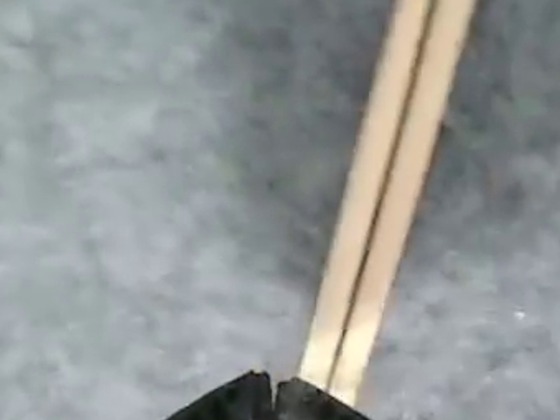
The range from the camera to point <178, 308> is 14.6 centimeters.
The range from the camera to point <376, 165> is 13.2 centimeters.
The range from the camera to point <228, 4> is 13.0 centimeters.
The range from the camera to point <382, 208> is 13.4 centimeters.
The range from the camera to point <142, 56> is 13.5 centimeters.
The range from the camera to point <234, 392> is 12.0 centimeters.
